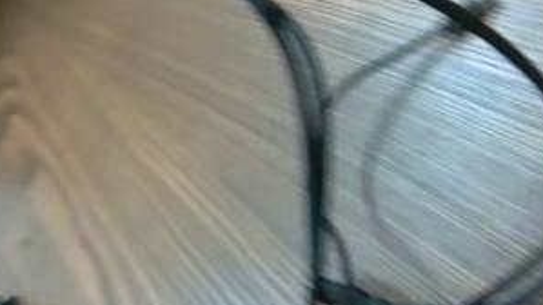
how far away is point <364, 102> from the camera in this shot 0.309 meters
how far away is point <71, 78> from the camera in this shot 0.586 meters
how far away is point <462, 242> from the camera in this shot 0.253 meters
